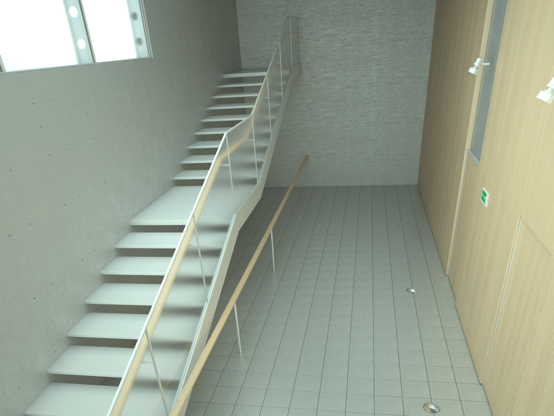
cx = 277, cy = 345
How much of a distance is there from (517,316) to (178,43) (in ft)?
23.7

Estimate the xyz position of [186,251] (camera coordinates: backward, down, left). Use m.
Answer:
(-4.54, -0.93, 0.89)

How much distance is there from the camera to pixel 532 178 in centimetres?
406

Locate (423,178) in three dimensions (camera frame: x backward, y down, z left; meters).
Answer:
(-11.40, -4.14, -3.64)

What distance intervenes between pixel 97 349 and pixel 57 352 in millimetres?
409

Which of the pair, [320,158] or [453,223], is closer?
[453,223]

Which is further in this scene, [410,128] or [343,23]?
[410,128]

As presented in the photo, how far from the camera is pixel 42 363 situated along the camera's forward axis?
4816 mm

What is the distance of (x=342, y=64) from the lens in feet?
37.7

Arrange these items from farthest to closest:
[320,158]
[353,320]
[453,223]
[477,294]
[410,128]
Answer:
1. [320,158]
2. [410,128]
3. [453,223]
4. [353,320]
5. [477,294]

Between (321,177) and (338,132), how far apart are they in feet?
4.08

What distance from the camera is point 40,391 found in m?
4.80

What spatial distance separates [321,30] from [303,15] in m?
0.52

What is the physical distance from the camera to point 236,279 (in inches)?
329

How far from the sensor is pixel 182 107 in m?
8.19

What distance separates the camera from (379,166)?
1267cm

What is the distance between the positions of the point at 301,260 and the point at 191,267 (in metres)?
4.50

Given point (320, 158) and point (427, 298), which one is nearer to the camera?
point (427, 298)

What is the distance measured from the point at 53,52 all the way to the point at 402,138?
9589mm

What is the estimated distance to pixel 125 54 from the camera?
627 cm

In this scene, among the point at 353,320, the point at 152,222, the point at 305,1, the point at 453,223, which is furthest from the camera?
the point at 305,1

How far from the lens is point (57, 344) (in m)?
5.04

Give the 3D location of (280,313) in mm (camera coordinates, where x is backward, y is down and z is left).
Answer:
(-7209, -508, -55)
